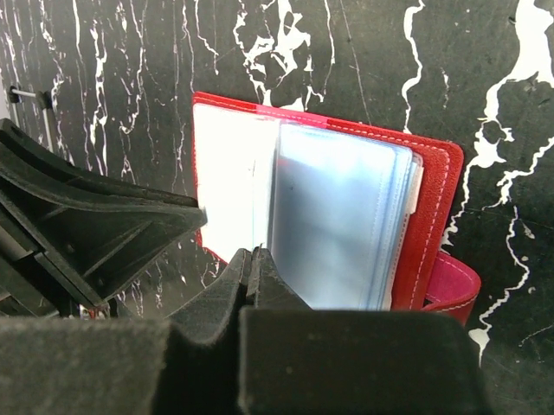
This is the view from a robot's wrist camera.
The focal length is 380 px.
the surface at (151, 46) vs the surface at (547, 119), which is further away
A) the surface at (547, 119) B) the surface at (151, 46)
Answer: B
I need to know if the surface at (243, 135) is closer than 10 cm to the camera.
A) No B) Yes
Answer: A
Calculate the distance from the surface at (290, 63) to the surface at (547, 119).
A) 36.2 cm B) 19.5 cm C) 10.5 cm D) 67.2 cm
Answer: C
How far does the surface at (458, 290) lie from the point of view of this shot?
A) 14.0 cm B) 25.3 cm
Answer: A
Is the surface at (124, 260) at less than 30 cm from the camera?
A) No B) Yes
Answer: B
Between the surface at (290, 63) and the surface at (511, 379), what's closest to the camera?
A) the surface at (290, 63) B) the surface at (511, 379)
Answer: B
